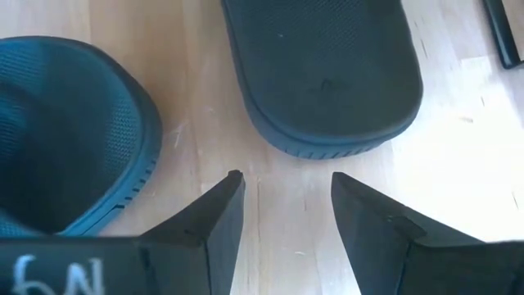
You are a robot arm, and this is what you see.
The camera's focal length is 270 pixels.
Query: aligned with the black slide within 0.03 meters?
A) No
B) Yes
Result: A)
Query: Estimate depth: the black slide.
A) 0.05 meters
B) 0.07 meters
C) 0.11 meters
D) 0.03 meters
Result: C)
